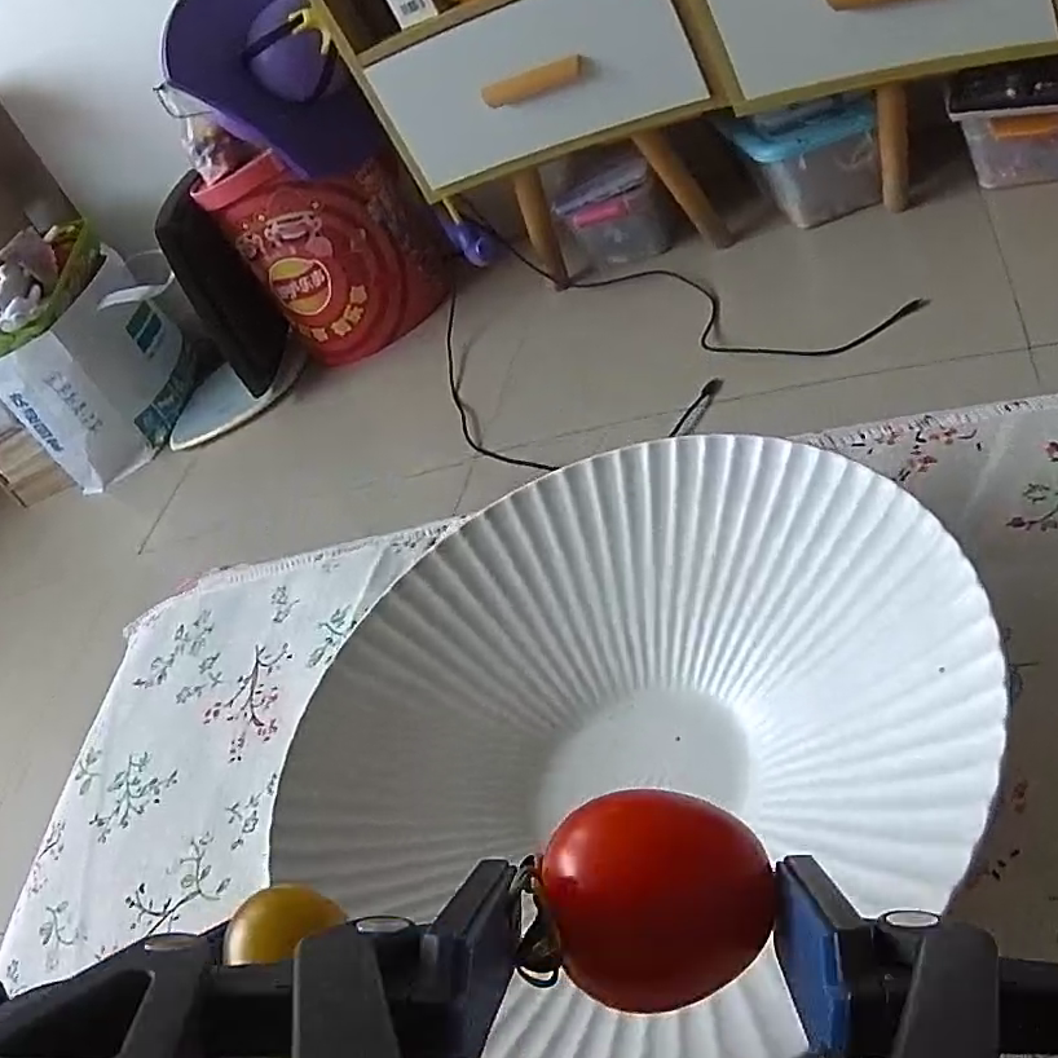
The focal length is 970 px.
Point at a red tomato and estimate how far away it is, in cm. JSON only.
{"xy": [655, 885], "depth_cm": 12.7}
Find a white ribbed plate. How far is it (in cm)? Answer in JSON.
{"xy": [755, 627], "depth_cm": 27.3}
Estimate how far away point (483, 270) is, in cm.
128.9
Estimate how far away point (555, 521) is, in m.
0.308
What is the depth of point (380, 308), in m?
1.232
